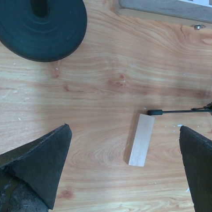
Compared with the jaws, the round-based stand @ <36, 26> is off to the left.
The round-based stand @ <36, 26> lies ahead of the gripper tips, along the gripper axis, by 12.7 cm.
